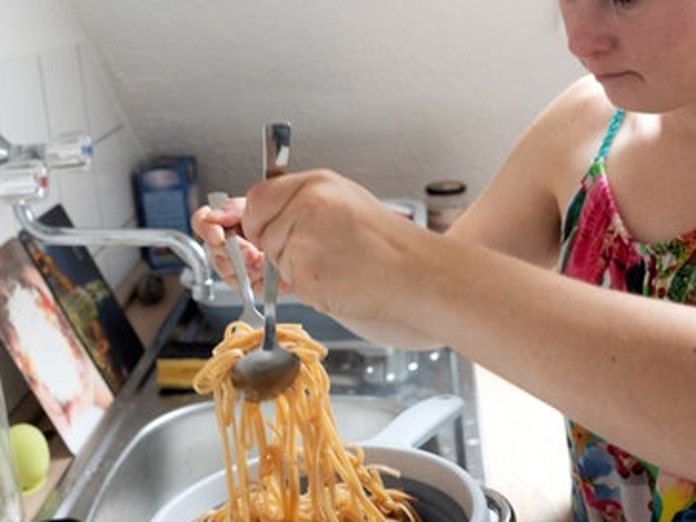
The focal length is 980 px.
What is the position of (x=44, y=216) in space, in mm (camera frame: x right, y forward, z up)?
(-444, 1395, 65)

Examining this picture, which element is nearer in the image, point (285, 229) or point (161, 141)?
point (285, 229)

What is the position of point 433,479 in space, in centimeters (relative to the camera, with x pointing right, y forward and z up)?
(8, 94, -21)

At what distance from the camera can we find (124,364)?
56.9 inches

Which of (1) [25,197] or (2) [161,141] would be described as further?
(2) [161,141]

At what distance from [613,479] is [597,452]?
0.09 ft

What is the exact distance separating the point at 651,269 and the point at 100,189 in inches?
40.0

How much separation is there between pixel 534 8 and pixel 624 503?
895 millimetres

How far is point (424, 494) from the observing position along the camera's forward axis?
951 millimetres

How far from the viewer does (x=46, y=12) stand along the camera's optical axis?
1475mm

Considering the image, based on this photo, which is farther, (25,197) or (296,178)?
(25,197)

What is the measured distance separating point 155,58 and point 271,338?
3.05 feet

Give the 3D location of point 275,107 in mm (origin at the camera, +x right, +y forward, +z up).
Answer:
(-136, 1820, 288)

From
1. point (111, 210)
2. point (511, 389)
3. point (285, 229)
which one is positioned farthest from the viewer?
point (111, 210)

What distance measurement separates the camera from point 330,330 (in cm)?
152

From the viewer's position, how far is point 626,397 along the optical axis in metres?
0.65

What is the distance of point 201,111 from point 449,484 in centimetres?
110

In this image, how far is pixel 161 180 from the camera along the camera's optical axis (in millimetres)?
1795

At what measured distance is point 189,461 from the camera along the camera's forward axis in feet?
4.13

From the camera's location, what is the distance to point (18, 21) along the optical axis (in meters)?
1.37

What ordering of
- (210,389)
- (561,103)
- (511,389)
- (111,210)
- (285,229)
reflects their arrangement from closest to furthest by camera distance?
(285,229)
(210,389)
(561,103)
(511,389)
(111,210)

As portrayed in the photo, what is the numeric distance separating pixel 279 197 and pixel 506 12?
37.8 inches

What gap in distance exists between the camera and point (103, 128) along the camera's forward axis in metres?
1.71
